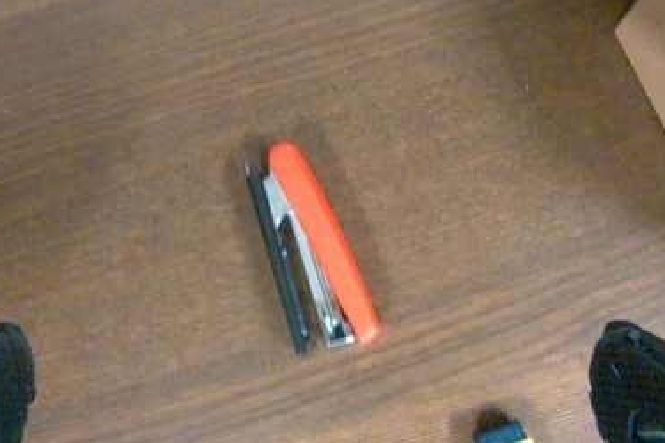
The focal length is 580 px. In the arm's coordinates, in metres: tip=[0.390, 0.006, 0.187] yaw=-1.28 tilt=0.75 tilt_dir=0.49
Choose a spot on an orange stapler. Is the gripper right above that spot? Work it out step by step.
Orange stapler: at (289, 201)
Spot straight below the gripper: (382, 326)
Error right in the image ≈ -0.043 m
Error up in the image ≈ 0.058 m
Image right, in the arm's axes = (cos(yaw), sin(yaw)) = (cos(-1.28), sin(-1.28)) = (0.287, -0.958)
Image up, in the arm's axes = (-sin(yaw), cos(yaw)) = (0.958, 0.287)
Move = error right × image right + error up × image up = -0.043 × (0.287, -0.958) + 0.058 × (0.958, 0.287) = (0.043, 0.058) m
Target = tip + move = (0.390, 0.006) + (0.043, 0.058) = (0.433, 0.064) m
Distance to move = √(0.043² + 0.058²) = 0.072 m
Lined up (within 0.02 m)? 0.072 ≥ 0.02, so no
